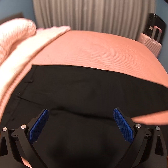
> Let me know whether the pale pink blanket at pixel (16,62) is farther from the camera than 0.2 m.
Yes
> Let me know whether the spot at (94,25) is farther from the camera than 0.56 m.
Yes
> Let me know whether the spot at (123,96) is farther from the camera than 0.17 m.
Yes
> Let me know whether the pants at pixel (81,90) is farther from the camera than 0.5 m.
No
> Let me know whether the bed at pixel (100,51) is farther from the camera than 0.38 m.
Yes
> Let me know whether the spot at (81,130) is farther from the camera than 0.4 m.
No
